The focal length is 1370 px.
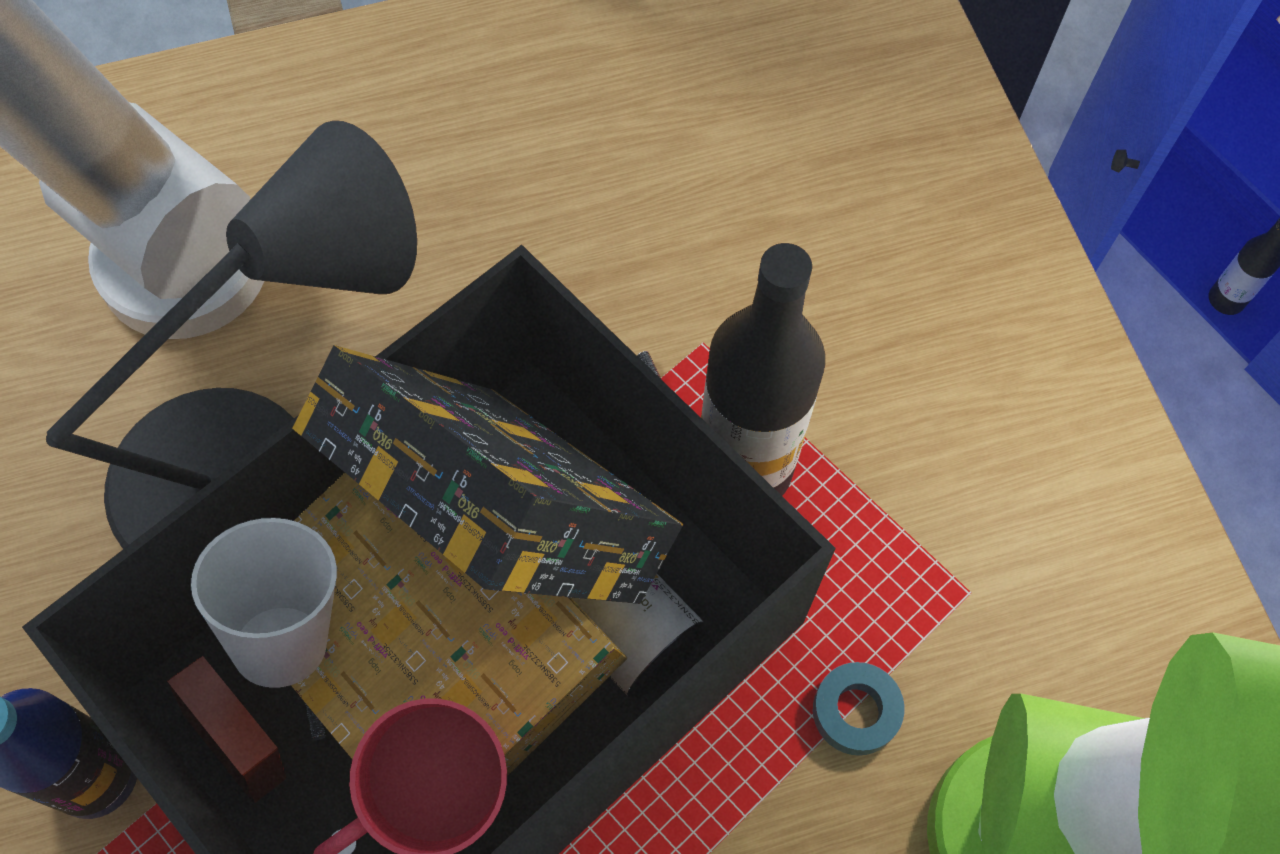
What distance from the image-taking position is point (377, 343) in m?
1.102

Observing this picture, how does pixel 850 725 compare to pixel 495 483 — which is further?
pixel 850 725

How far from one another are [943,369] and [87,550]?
0.676 metres

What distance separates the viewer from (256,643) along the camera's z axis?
80.8cm

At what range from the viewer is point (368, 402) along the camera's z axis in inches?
32.95

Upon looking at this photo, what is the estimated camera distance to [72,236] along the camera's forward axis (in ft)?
3.741

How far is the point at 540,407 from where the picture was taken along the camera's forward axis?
107.7 centimetres

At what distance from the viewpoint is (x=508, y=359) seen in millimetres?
1048

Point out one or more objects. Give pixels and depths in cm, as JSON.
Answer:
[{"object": "box", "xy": [485, 481], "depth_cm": 77.6}, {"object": "cup", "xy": [268, 597], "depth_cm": 89.7}]

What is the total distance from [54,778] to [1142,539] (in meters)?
0.780

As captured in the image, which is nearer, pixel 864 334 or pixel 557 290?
pixel 557 290

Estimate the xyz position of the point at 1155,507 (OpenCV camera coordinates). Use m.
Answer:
(0.396, 0.062, 1.051)

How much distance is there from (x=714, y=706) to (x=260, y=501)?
0.348 m

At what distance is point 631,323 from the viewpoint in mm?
1112

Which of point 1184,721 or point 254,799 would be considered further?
point 254,799

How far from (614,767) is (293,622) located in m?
0.234

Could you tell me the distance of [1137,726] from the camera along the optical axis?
67.6cm

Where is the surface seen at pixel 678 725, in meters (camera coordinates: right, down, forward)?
(0.026, 0.199, 0.915)
